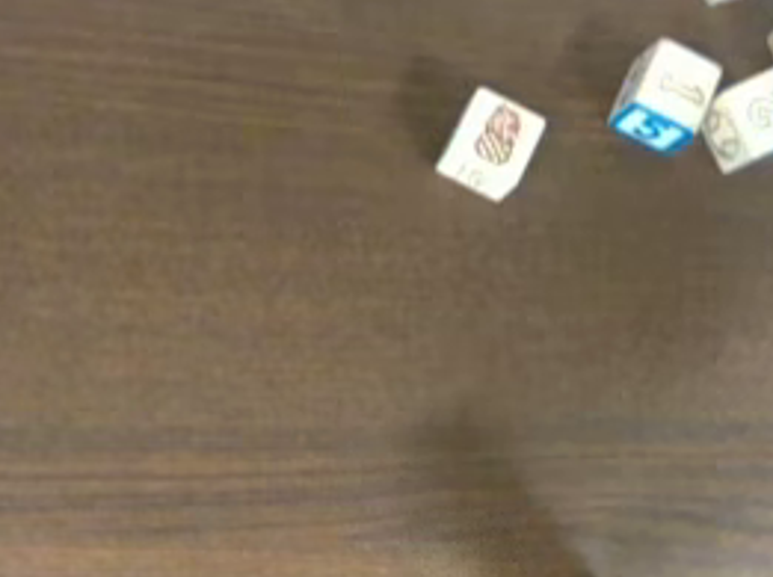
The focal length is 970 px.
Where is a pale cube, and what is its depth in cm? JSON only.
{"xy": [664, 99], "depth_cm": 38.8}
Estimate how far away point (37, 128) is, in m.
0.394
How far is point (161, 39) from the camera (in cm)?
40.2
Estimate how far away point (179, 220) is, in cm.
39.7
